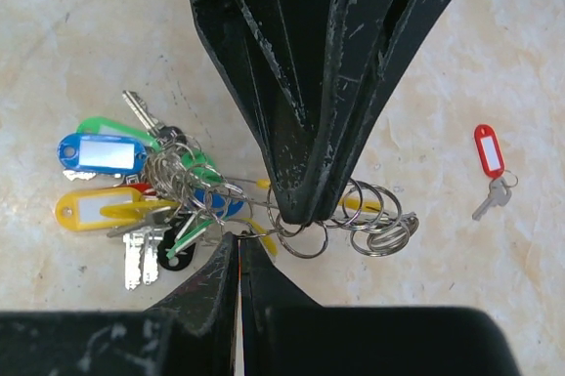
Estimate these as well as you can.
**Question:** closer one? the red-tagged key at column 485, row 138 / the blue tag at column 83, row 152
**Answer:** blue tag

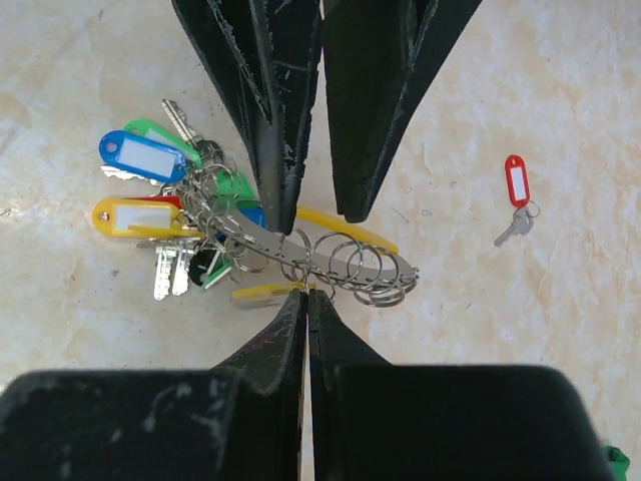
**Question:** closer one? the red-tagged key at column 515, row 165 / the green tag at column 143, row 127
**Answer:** green tag

